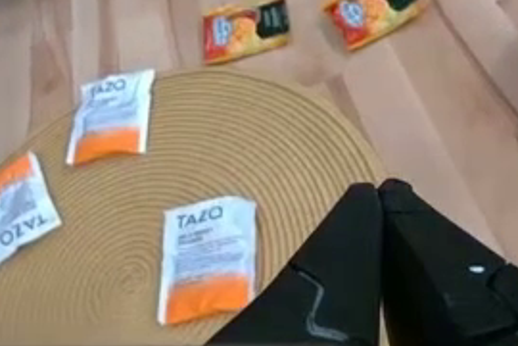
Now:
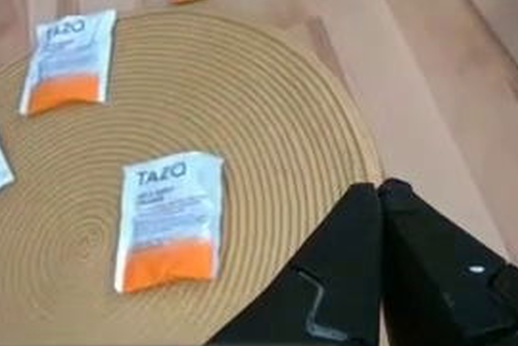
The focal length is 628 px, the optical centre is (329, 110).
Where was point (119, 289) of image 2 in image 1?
[162, 321]
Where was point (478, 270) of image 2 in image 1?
on the gripper
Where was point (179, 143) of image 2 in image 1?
[215, 189]
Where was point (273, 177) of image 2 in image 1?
[302, 219]
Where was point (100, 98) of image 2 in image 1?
[141, 150]
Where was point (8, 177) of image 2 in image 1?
[56, 221]
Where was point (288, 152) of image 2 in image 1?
[316, 196]
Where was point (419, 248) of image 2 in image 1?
on the gripper
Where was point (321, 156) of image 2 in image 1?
hidden
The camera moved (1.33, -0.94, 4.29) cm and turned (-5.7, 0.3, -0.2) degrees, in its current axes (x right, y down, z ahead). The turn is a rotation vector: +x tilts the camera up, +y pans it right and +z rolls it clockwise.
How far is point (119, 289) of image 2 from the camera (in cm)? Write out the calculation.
Match in image 1: (162, 321)
Lens distortion: small
Without the rotation = (162, 321) rotated by (5.7, -0.3, 0.2) degrees = (163, 253)
Parallax in x = 163 - 119 = 44 px
Pixels from centre = 163 - 329 = -166 px
Depth = (focal length * move right - pixels from centre * move ahead) / parallax = (628 * 1.33 - (-166) * 4.29) / 44 = (835.24 - (-712.14)) / 44 = 1547.38 / 44 = 35.2 cm
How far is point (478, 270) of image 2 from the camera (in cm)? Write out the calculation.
Match in image 1: it moves with the camera, so can't triangulate
Depth by eye ≈ 7.3 cm
